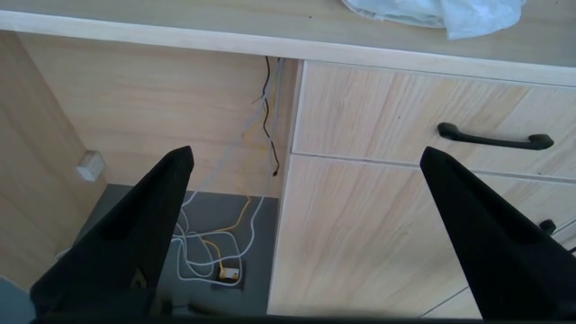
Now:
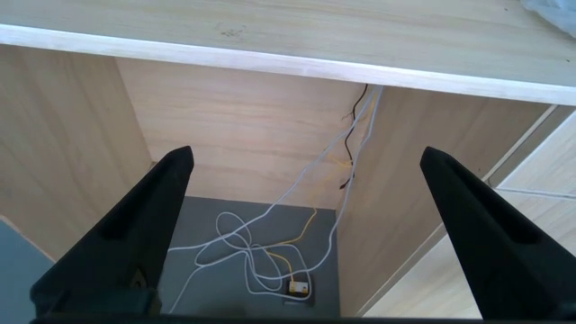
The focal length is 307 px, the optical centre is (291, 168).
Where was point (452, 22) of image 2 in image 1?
out of view
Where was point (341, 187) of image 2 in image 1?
[274, 174]
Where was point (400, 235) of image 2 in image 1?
[278, 213]
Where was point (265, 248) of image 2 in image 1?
[201, 236]
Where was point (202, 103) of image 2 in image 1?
[119, 89]
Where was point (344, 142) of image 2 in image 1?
[262, 128]
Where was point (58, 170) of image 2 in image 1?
out of view
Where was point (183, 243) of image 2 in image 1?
hidden
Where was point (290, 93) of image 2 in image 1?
[201, 78]
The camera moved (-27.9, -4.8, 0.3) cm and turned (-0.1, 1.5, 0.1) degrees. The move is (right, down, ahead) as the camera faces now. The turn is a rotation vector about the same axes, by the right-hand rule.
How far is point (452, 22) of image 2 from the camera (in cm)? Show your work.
In image 1: out of view, so can't triangulate
Depth ≈ 32.9 cm
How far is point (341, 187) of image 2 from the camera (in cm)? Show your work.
In image 1: (274, 174)
Lens distortion: small
Corrected for the turn = (274, 174) rotated by (0.1, -1.5, -0.1) degrees = (266, 174)
Parallax in x = 266 − 341 = -75 px
Pixels from centre = 266 − 291 = -25 px
Depth = (focal length × move right − pixels from centre × move ahead) ÷ parallax = (307 × (-27.9) − (-25) × 0.3) ÷ (-75) = (-8565.3 − (-7.5)) ÷ (-75) = -8557.8 ÷ (-75) = 114.1 cm
